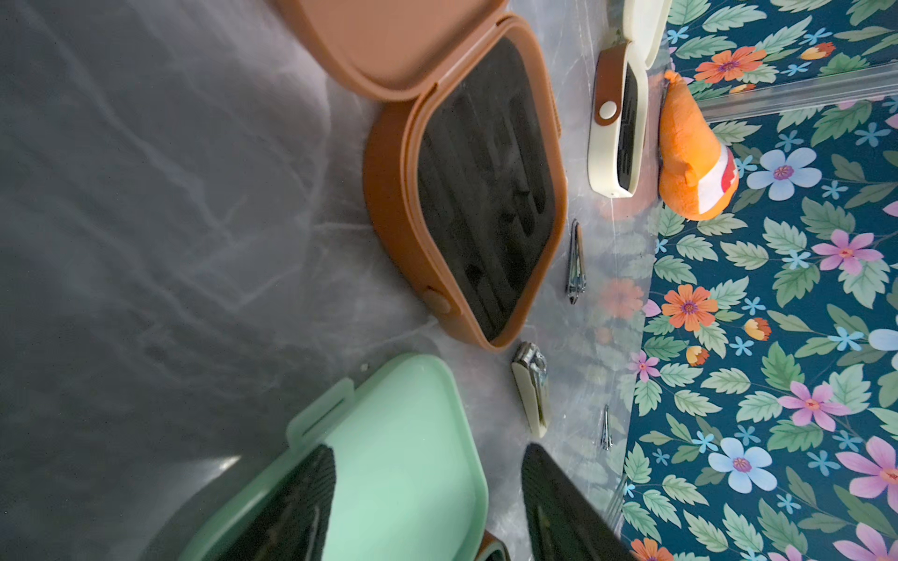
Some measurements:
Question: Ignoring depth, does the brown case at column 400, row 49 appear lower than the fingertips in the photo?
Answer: No.

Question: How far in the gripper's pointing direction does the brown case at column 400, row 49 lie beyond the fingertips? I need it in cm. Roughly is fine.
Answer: About 4 cm, forward only.

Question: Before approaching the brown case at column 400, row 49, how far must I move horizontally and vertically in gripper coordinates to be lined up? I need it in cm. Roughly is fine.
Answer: Move 1 cm left and 10 cm up.

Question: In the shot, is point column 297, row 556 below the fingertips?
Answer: Yes.

